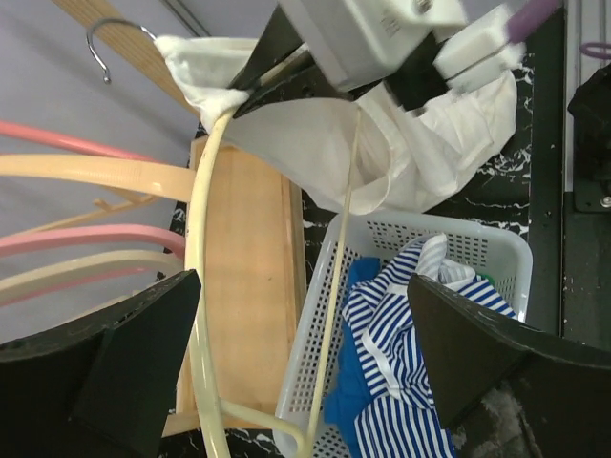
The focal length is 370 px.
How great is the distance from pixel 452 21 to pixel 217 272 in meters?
0.678

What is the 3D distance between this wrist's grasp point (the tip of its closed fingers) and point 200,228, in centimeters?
6.6

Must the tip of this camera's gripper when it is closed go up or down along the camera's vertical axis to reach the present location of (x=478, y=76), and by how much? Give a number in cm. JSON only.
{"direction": "up", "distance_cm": 6.6}

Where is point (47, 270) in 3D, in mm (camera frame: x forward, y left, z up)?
(234, 165, -24)

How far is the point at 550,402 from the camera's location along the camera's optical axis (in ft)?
0.209

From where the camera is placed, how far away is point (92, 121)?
26.31 inches

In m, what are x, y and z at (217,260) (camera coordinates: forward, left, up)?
(0.747, 0.180, -0.055)

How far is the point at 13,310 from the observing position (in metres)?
0.572

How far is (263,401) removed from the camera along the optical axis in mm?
617

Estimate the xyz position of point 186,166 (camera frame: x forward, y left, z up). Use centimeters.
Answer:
(88.0, 28.5, 15.6)

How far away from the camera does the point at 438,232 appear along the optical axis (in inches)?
18.81

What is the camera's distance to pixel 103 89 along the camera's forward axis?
684mm

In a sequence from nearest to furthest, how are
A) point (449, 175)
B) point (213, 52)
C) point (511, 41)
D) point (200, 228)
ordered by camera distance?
point (511, 41), point (200, 228), point (213, 52), point (449, 175)

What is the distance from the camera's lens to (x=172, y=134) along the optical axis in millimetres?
834

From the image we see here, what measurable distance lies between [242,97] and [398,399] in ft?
1.177

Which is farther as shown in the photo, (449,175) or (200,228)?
(449,175)

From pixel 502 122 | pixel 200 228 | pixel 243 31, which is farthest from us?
pixel 243 31

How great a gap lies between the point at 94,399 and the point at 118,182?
21.4 centimetres

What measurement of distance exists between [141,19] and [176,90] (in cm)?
25.2

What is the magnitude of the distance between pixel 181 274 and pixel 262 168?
64.9 centimetres

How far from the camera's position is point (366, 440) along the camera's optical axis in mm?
410

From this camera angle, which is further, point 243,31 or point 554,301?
point 243,31

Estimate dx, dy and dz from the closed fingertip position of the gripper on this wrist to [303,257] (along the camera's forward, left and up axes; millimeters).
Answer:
(512, 5, -24)

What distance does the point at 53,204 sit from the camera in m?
0.614

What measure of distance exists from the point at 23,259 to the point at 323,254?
0.471m

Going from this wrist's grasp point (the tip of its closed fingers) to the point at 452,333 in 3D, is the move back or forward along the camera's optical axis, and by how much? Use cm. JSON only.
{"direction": "back", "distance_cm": 4.4}
